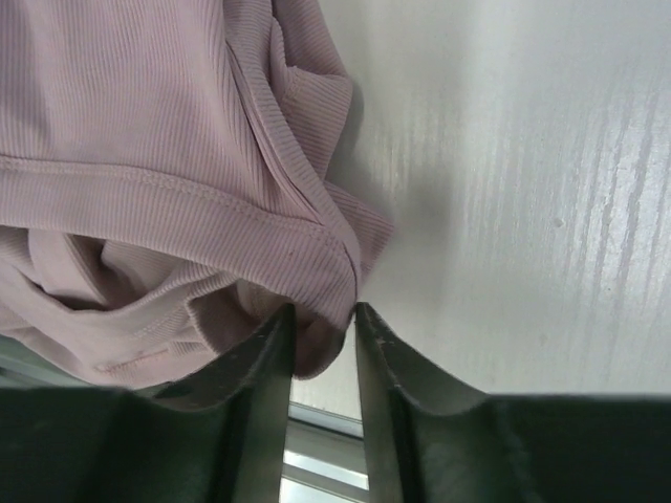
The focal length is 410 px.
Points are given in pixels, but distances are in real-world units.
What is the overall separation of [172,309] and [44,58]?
9.3 cm

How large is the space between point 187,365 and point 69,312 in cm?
5.6

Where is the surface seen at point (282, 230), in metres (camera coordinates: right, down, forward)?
(-0.016, -0.008, 0.125)

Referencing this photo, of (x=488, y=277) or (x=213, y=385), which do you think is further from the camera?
(x=488, y=277)

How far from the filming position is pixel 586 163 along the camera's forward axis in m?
0.14

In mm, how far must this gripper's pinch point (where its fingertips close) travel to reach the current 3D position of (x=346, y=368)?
52

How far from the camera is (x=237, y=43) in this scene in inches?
4.76

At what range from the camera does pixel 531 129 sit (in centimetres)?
13.8

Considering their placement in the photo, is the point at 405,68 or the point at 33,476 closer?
the point at 33,476

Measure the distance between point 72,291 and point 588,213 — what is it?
192 mm

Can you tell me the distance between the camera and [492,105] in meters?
0.14

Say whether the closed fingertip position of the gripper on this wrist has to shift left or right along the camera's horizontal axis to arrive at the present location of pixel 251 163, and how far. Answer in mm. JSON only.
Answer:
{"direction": "left", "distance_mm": 21}

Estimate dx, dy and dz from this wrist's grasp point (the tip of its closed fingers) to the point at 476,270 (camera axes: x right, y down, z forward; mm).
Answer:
(58, -14, 8)

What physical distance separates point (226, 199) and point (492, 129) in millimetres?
93

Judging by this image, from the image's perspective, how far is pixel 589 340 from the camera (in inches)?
5.84

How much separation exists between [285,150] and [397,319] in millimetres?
88

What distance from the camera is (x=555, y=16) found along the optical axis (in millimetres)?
127

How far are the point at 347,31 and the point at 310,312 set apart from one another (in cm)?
10.3

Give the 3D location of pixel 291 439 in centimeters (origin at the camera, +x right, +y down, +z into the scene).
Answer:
(-2.3, 9.7, 21.5)

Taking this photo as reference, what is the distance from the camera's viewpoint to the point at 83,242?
0.15 meters

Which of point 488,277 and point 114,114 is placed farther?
point 488,277

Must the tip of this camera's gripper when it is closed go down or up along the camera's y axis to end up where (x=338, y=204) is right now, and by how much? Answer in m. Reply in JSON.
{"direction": "up", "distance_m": 0.038}

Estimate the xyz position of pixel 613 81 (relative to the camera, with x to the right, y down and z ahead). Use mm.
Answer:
(87, -54, 126)

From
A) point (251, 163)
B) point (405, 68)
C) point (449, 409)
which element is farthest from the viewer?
point (405, 68)

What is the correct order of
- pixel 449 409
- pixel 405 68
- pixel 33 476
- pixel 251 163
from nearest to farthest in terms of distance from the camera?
pixel 33 476 < pixel 449 409 < pixel 251 163 < pixel 405 68

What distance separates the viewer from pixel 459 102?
14.3cm

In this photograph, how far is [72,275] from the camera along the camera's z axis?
0.500ft
